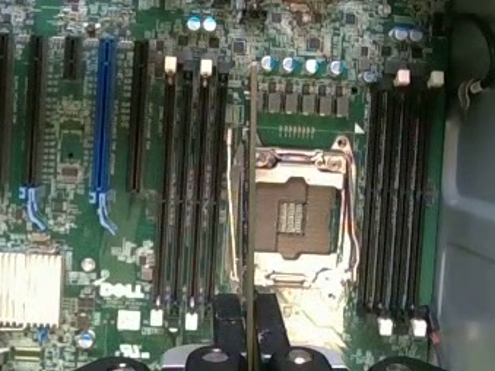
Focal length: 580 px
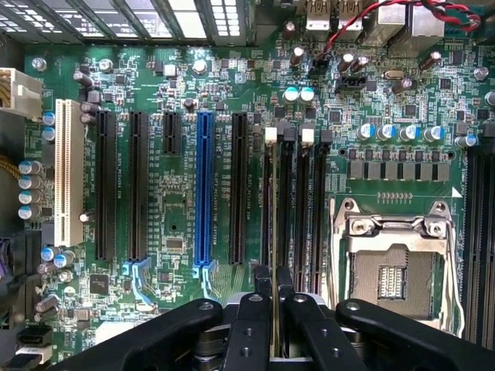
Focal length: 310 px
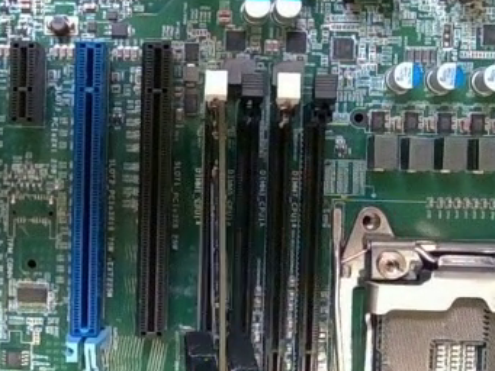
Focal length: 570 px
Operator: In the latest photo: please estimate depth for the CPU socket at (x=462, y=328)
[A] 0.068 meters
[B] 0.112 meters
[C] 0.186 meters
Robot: C
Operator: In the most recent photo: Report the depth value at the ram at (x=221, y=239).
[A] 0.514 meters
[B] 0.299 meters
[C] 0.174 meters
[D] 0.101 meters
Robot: C
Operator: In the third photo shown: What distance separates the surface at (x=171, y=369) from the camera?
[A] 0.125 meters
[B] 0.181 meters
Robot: B
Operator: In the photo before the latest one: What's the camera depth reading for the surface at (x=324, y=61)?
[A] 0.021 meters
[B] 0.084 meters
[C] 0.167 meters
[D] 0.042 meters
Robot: C
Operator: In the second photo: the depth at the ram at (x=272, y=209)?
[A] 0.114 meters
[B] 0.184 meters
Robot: B
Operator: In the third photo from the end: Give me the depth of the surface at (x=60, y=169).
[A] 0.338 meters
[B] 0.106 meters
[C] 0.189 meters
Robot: A
